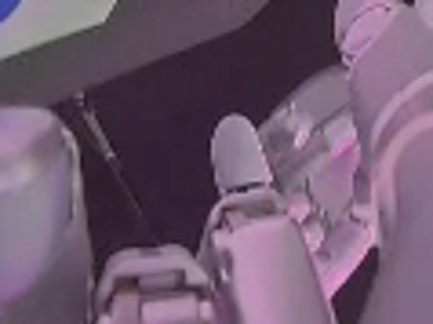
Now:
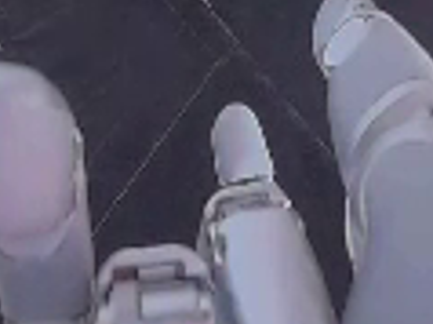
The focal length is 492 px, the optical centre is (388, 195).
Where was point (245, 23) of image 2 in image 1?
[154, 200]
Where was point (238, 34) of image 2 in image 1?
[145, 209]
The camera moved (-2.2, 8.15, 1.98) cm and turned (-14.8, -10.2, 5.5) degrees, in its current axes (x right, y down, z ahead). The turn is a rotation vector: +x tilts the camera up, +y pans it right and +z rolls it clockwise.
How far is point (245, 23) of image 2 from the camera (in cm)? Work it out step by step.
Match in image 1: (154, 200)
Lens distortion: too large to triangulate
Depth by eye ≈ 100.3 cm
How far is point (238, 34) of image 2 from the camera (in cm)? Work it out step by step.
Match in image 1: (145, 209)
Lens distortion: too large to triangulate
Depth by eye ≈ 101.2 cm
